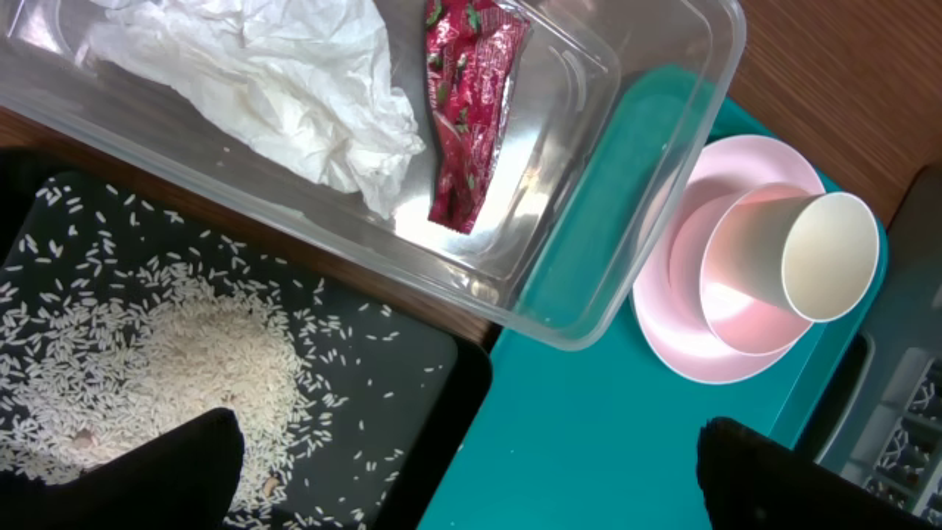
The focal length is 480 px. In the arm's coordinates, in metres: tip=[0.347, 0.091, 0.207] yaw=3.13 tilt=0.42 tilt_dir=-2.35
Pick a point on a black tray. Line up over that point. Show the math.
Black tray: at (420, 421)
Where the gripper would land: (371, 270)
Offset right in the image ≈ 0.031 m
Offset up in the image ≈ -0.107 m
Image right, in the arm's axes = (cos(yaw), sin(yaw)) = (cos(3.13), sin(3.13)) = (-1.000, 0.012)
Image up, in the arm's axes = (-sin(yaw), cos(yaw)) = (-0.012, -1.000)
Move = offset right * image right + offset up * image up = 0.031 * (-1.000, 0.012) + (-0.107) * (-0.012, -1.000) = (-0.030, 0.107) m
Target = tip + move = (0.347, 0.091) + (-0.030, 0.107) = (0.317, 0.198) m
Length of the move = sqrt((-0.030)^2 + 0.107^2) = 0.111 m
Lined up before moving (within 0.02 m)? 0.111 >= 0.02, so no
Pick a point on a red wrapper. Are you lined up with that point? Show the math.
Red wrapper: at (476, 34)
Where the gripper would land: (371, 270)
Offset right in the image ≈ 0.054 m
Offset up in the image ≈ 0.131 m
Image right, in the arm's axes = (cos(yaw), sin(yaw)) = (cos(3.13), sin(3.13)) = (-1.000, 0.012)
Image up, in the arm's axes = (-sin(yaw), cos(yaw)) = (-0.012, -1.000)
Move = offset right * image right + offset up * image up = 0.054 * (-1.000, 0.012) + 0.131 * (-0.012, -1.000) = (-0.056, -0.130) m
Target = tip + move = (0.347, 0.091) + (-0.056, -0.130) = (0.291, -0.039) m
Length of the move = sqrt((-0.056)^2 + (-0.130)^2) = 0.142 m
Lined up (within 0.02 m)? 0.142 >= 0.02, so no
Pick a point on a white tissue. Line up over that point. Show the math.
White tissue: at (275, 64)
Where the gripper would land: (371, 270)
Offset right in the image ≈ -0.047 m
Offset up in the image ≈ 0.108 m
Image right, in the arm's axes = (cos(yaw), sin(yaw)) = (cos(3.13), sin(3.13)) = (-1.000, 0.012)
Image up, in the arm's axes = (-sin(yaw), cos(yaw)) = (-0.012, -1.000)
Move = offset right * image right + offset up * image up = -0.047 * (-1.000, 0.012) + 0.108 * (-0.012, -1.000) = (0.046, -0.109) m
Target = tip + move = (0.347, 0.091) + (0.046, -0.109) = (0.393, -0.018) m
Length of the move = sqrt(0.046^2 + (-0.109)^2) = 0.118 m
Lined up before moving (within 0.02 m)? 0.118 >= 0.02, so no
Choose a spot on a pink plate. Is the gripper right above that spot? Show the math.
Pink plate: at (744, 162)
Where the gripper would land: (371, 270)
Offset right in the image ≈ 0.269 m
Offset up in the image ≈ 0.071 m
Image right, in the arm's axes = (cos(yaw), sin(yaw)) = (cos(3.13), sin(3.13)) = (-1.000, 0.012)
Image up, in the arm's axes = (-sin(yaw), cos(yaw)) = (-0.012, -1.000)
Move = offset right * image right + offset up * image up = 0.269 * (-1.000, 0.012) + 0.071 * (-0.012, -1.000) = (-0.270, -0.068) m
Target = tip + move = (0.347, 0.091) + (-0.270, -0.068) = (0.077, 0.023) m
Length of the move = sqrt((-0.270)^2 + (-0.068)^2) = 0.278 m
Lined up (within 0.02 m)? 0.278 >= 0.02, so no
